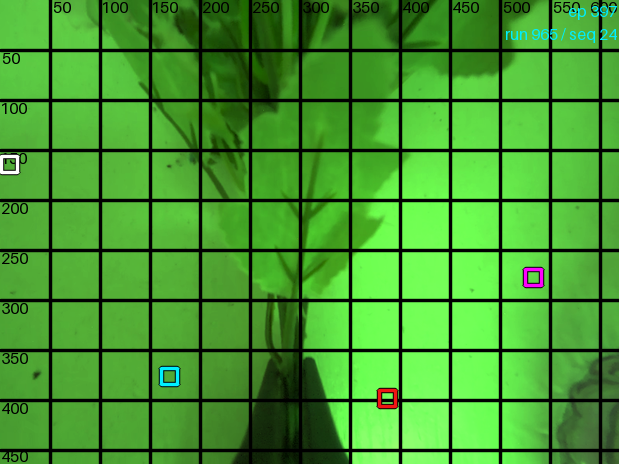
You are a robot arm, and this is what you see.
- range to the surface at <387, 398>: 10.8 cm
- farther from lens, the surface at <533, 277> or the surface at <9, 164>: the surface at <533, 277>
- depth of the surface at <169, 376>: 9.2 cm
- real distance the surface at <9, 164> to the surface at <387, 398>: 16.8 cm
